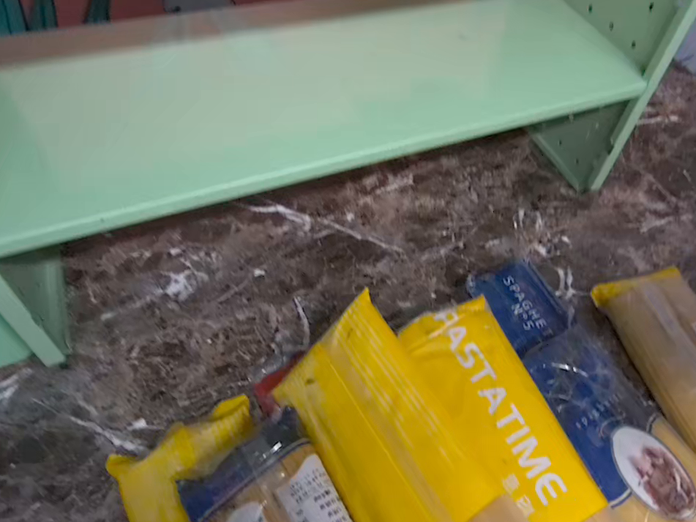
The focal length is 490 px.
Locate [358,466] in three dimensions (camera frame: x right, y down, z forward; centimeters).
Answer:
(0.7, 10.9, 27.5)

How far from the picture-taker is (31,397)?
0.363m

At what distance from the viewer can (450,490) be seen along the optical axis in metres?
0.248

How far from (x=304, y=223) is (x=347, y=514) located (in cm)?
26.1

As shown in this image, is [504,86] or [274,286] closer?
[504,86]

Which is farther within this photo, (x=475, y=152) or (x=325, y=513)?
(x=475, y=152)

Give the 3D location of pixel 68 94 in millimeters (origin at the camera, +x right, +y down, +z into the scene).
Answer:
(-185, -103, 359)

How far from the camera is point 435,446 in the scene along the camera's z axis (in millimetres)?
263

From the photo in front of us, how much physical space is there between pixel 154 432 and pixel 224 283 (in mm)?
123

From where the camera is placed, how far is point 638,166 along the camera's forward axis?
1.742 ft

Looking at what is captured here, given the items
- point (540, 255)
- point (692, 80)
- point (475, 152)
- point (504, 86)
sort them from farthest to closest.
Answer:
point (692, 80), point (475, 152), point (540, 255), point (504, 86)

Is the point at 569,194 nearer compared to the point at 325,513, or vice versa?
the point at 325,513

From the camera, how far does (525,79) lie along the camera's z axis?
0.395 meters

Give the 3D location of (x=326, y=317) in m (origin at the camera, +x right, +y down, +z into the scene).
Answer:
(-0.016, 0.044, 0.406)

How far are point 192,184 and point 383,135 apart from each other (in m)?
0.129

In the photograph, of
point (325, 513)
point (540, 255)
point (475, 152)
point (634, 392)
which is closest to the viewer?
point (325, 513)

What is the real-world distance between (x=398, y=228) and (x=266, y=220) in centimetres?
12.2

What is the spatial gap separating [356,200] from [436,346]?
0.207 meters

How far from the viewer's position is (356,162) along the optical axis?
1.105 feet

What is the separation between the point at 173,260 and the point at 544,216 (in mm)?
350

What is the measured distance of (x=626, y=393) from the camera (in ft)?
0.995

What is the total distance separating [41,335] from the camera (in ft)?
1.115

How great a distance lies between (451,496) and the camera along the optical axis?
0.806 ft
